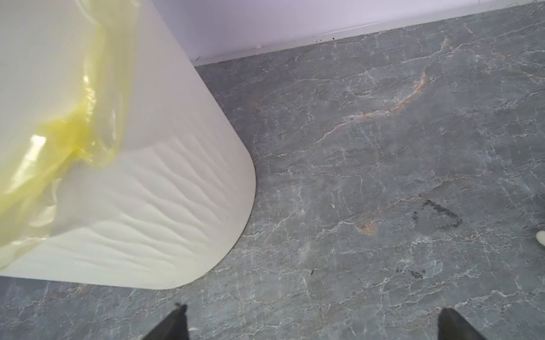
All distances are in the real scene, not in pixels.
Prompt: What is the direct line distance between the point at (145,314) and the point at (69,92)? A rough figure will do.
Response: 289 millimetres

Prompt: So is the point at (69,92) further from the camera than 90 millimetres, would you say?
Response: Yes

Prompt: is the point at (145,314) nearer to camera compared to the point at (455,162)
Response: No

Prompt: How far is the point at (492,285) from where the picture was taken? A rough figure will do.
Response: 248 millimetres

